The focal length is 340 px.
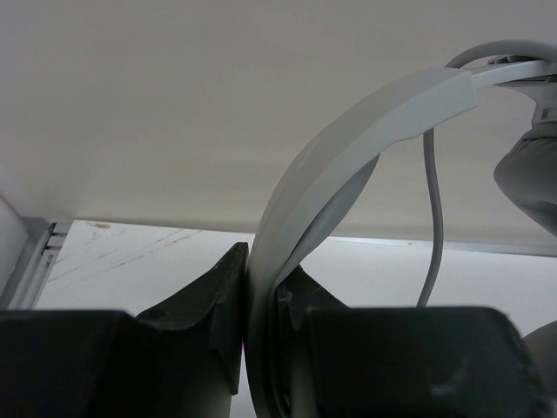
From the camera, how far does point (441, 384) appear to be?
0.030 metres

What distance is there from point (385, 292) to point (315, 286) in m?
0.571

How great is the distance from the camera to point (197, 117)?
1.483 ft

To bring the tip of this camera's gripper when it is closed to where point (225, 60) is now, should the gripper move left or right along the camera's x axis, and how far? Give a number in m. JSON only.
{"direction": "left", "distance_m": 0.056}

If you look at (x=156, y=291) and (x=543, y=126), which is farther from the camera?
(x=156, y=291)

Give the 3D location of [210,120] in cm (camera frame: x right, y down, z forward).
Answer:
(-9.4, -12.5, 45.5)

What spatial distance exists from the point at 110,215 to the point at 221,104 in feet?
1.160

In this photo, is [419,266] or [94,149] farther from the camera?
[419,266]

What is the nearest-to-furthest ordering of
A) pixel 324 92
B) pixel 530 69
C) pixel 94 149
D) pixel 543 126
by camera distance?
pixel 530 69 < pixel 543 126 < pixel 324 92 < pixel 94 149

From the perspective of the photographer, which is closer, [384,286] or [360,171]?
[360,171]

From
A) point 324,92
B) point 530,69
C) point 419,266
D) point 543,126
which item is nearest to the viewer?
point 530,69

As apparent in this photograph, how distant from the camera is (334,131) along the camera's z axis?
0.322 ft

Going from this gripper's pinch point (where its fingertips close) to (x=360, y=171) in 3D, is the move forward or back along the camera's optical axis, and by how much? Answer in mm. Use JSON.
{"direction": "back", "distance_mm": 47}

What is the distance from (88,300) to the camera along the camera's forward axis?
1.846 feet

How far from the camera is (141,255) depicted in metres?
0.616

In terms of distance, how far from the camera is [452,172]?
1.786 feet

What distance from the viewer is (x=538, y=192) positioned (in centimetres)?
12.7

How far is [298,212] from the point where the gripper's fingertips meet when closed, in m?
0.060

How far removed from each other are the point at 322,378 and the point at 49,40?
0.468m

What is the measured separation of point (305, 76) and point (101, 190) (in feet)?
1.311

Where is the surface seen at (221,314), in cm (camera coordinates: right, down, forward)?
(-1.3, 2.2, 7.4)

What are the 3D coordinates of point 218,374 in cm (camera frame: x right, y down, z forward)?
(-1.3, 3.3, 7.0)

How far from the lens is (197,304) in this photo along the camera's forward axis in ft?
0.265

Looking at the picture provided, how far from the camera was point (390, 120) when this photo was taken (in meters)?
0.088

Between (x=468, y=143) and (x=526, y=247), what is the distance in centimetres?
36.7

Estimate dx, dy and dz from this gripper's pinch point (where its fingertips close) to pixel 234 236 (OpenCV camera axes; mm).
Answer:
(-83, 27, 508)

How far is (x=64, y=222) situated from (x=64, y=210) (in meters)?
0.039
